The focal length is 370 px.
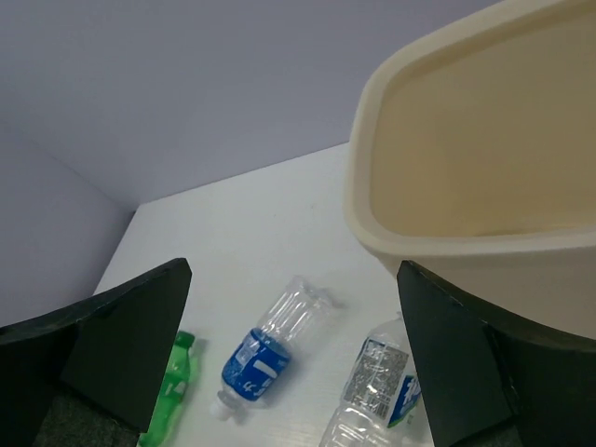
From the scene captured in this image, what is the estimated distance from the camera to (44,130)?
81.2 cm

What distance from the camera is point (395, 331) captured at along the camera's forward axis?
1.309 ft

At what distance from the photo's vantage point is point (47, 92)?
0.719 metres

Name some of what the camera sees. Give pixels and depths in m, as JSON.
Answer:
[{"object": "bin", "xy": [372, 219], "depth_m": 0.217}]

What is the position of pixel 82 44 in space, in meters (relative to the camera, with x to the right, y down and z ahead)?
(-0.383, -0.302, 0.617)

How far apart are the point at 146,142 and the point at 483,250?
778mm

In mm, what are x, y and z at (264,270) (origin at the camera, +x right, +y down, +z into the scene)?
(-70, 83, 615)

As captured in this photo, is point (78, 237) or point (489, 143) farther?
point (78, 237)

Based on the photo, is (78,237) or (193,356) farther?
(78,237)

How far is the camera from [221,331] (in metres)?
0.587

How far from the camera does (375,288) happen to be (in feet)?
1.611

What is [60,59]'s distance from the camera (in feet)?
2.127

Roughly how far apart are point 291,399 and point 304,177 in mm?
397

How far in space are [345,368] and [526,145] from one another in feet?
1.041

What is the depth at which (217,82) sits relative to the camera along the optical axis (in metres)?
0.638

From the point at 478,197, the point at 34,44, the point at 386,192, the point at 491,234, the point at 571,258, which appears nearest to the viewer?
the point at 571,258

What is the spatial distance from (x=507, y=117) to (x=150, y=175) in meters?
0.787

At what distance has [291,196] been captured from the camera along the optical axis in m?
0.691
